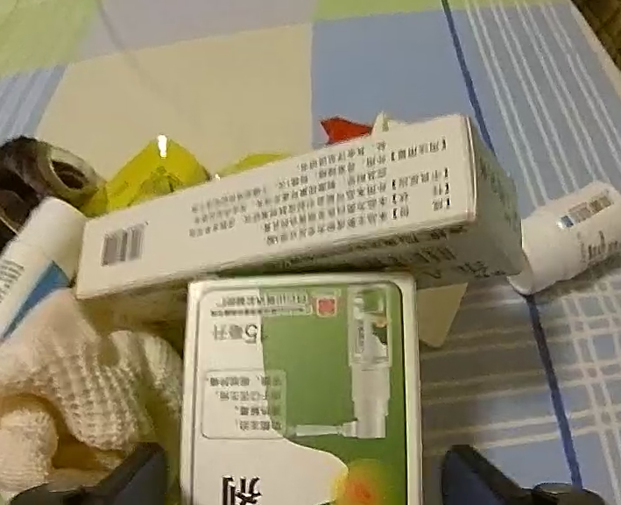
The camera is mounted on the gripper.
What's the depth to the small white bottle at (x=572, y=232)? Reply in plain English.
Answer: The small white bottle at (x=572, y=232) sits 0.212 metres from the camera.
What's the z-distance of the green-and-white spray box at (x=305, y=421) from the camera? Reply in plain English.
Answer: The green-and-white spray box at (x=305, y=421) sits 0.146 metres from the camera.
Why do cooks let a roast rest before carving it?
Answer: So it keeps more of its juices
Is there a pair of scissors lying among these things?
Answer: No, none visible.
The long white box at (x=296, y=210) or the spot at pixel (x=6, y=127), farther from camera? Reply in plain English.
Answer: For the long white box at (x=296, y=210) versus the spot at pixel (x=6, y=127), the deeper object is the spot at pixel (x=6, y=127).
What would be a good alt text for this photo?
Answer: Printed boxes, white containers and a bunched-up cloth lie together on a patterned covering.
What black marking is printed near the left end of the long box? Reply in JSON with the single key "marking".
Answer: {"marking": "barcode"}
